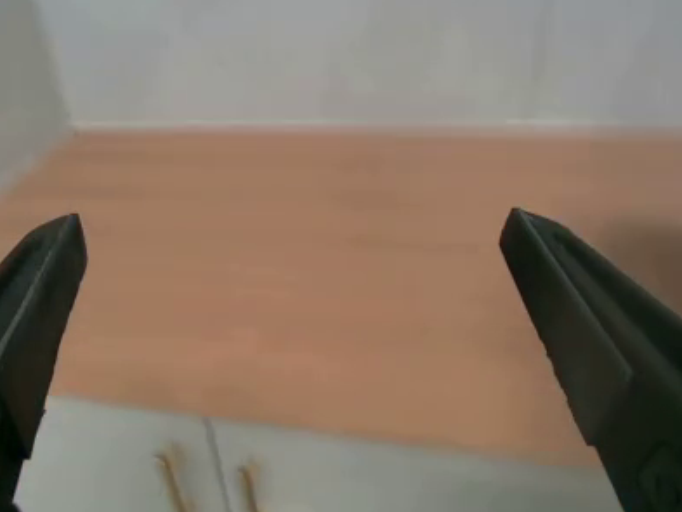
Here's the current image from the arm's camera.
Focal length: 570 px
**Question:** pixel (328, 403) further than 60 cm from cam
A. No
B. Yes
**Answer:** A

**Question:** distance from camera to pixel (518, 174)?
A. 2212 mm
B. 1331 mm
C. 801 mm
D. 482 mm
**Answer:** C

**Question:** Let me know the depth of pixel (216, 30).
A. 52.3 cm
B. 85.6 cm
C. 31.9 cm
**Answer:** B

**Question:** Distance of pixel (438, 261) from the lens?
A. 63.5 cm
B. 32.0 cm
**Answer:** A

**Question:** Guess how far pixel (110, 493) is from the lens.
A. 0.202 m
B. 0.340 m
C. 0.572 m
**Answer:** C

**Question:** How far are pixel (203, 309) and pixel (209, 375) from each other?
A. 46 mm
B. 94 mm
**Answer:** B

